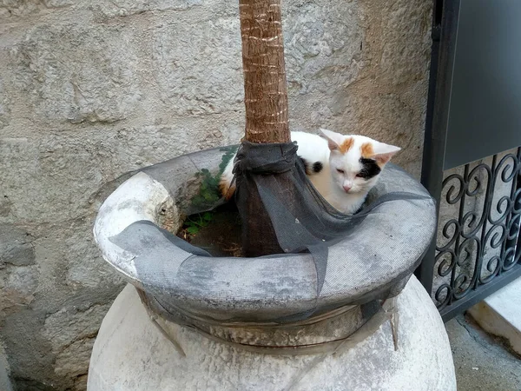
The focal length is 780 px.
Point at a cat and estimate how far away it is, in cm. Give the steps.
Position in the image: (334, 167)
Edge pixels: (221, 175), (398, 149)
Size in pixels = √((398 - 221)² + (175 - 149)²) = 179 px
Physical size ≈ 28.6 cm
Depth = focal length × physical size / size in pixels = 780 × 28.6 / 179 = 124.6 cm
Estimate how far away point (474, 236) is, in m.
1.860
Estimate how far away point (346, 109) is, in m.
1.632
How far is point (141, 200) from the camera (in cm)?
114.4
